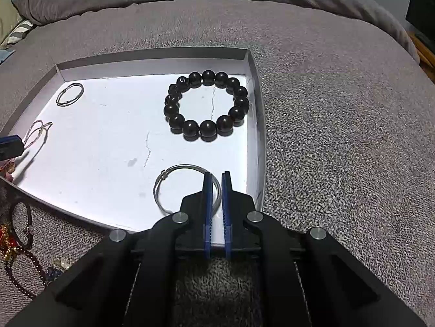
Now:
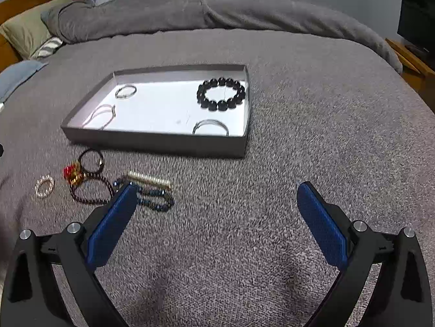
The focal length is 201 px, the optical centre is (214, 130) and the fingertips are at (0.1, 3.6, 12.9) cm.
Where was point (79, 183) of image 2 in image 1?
[13, 257]
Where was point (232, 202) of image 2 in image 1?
out of view
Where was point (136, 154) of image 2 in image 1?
[69, 227]
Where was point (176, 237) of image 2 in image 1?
out of view
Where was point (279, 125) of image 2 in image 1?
[308, 173]
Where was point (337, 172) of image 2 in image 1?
[389, 263]
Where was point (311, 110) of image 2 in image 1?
[354, 139]
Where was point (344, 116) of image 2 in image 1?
[396, 149]
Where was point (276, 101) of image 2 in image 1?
[300, 118]
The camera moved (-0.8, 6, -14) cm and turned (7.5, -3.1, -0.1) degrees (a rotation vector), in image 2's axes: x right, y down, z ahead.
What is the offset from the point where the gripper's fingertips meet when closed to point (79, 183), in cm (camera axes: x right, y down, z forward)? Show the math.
Same point in image 1: (13, 257)
Lens distortion: too large to triangulate
Depth by eye ≈ 21.4 cm
Right of the camera ≈ -17.9 cm
Down from the camera ≈ 7.0 cm
From the fingertips = (right, down, depth) − fingertips = (-17.9, 7.0, 21.4) − (0.1, 3.6, 12.9) = (-18.0, 3.4, 8.5) cm
If I closed now, would that point be between the fingertips? no
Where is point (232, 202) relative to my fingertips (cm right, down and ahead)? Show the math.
Same point in image 1: out of view, so can't triangulate
Depth by eye ≈ 19.0 cm
Right of the camera ≈ 1.7 cm
Down from the camera ≈ 7.2 cm
From the fingertips = (right, down, depth) − fingertips = (1.7, 7.2, 19.0) − (0.1, 3.6, 12.9) = (1.6, 3.6, 6.1) cm
If I closed now, would that point be between the fingertips? no
